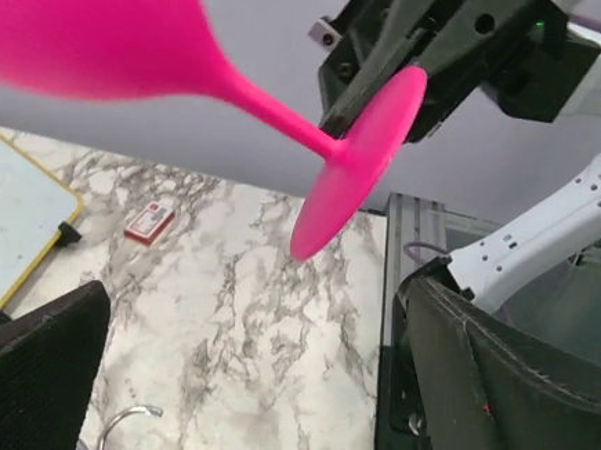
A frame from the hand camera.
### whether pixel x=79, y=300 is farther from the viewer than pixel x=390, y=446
no

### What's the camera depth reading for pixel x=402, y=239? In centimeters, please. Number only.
82.5

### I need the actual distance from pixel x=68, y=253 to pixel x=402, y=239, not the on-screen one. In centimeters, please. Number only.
47.4

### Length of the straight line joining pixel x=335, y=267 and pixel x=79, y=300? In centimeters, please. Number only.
64.6

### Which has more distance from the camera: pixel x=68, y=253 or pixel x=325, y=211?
pixel x=68, y=253

